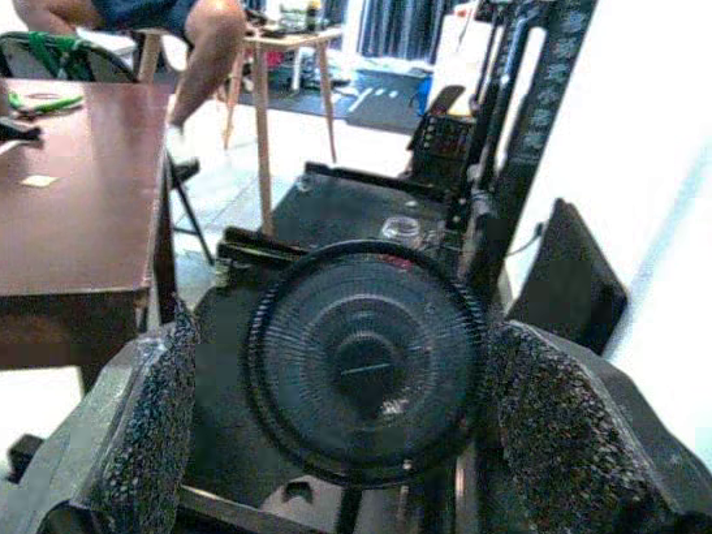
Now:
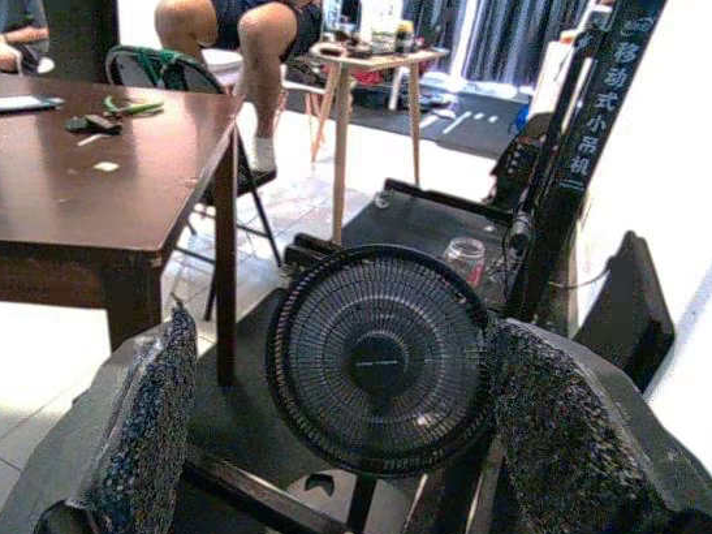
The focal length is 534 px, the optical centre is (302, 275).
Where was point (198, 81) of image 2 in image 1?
[106, 69]
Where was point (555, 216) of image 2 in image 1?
[513, 192]
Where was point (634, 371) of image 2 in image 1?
[588, 337]
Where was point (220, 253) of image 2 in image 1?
[158, 259]
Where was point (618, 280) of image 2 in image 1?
[556, 247]
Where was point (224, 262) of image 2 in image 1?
[163, 269]
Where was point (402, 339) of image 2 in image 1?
[390, 340]
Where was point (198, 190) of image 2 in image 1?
[158, 202]
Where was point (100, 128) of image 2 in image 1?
[14, 132]
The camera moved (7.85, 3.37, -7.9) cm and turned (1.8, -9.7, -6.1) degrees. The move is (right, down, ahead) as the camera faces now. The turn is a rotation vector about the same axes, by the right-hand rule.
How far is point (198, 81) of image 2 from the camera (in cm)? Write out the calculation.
Match in image 1: (106, 69)
Lens distortion: small
Corrected for the turn = (106, 69) rotated by (-1.8, 9.7, 6.1) degrees = (225, 82)
Parallax in x = 225 - 198 = 27 px
Pixels from centre = 225 - 302 = -77 px
Depth = (focal length * move right - pixels from centre * move ahead) / parallax = (534 * 7.85 - (-77) * (-7.9)) / 27 = (4191.9 - 608.3) / 27 = 3583.6 / 27 = 132.7 cm
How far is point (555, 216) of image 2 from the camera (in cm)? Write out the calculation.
Match in image 1: (513, 192)
Lens distortion: small
Corrected for the turn = (513, 192) rotated by (-1.8, 9.7, 6.1) degrees = (633, 232)
Parallax in x = 633 - 555 = 78 px
Pixels from centre = 633 - 302 = 331 px
Depth = (focal length * move right - pixels from centre * move ahead) / parallax = (534 * 7.85 - 331 * (-7.9)) / 78 = (4191.9 - (-2614.9)) / 78 = 6806.8 / 78 = 87.3 cm
